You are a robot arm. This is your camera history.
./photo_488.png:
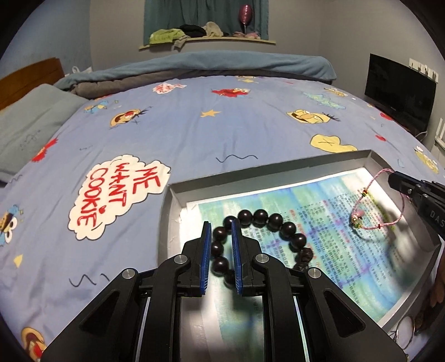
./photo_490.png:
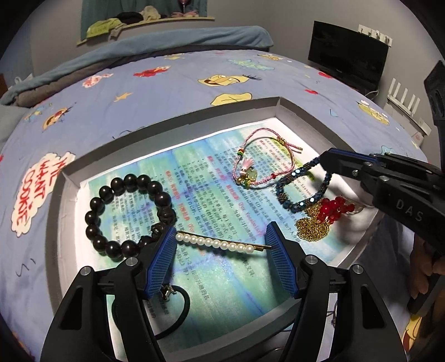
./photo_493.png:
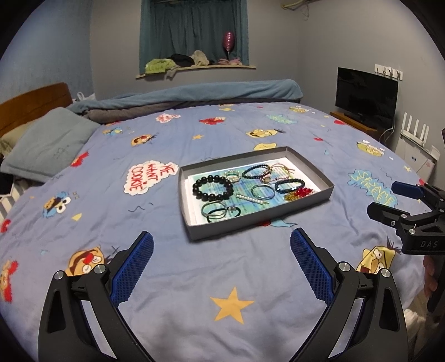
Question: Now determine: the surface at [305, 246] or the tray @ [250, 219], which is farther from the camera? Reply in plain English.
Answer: The tray @ [250, 219] is further away.

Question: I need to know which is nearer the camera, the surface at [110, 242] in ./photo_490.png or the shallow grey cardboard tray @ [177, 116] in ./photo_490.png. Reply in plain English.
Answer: The surface at [110, 242] in ./photo_490.png is nearer.

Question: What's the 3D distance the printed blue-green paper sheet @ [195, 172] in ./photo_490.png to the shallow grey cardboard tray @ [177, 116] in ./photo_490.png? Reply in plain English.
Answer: About 63 mm apart.

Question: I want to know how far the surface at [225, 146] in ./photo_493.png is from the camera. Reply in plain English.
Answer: That's 540 mm.

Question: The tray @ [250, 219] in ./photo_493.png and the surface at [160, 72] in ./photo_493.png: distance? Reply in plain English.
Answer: They're about 2258 mm apart.

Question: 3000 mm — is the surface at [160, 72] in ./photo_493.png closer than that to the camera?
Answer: Yes

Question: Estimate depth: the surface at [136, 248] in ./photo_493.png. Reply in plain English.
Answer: The surface at [136, 248] in ./photo_493.png sits about 84 mm away.

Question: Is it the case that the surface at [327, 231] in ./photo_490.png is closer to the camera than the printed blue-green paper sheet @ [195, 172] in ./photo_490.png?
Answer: Yes

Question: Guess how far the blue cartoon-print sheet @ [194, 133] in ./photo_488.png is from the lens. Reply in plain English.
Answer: About 299 mm.

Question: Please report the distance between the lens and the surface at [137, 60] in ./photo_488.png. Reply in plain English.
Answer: It's about 1414 mm away.

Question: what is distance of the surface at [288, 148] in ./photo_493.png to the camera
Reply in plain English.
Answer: About 435 mm from the camera.

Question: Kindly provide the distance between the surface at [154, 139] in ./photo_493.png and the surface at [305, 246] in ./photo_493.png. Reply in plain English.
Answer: Straight line: 673 mm.

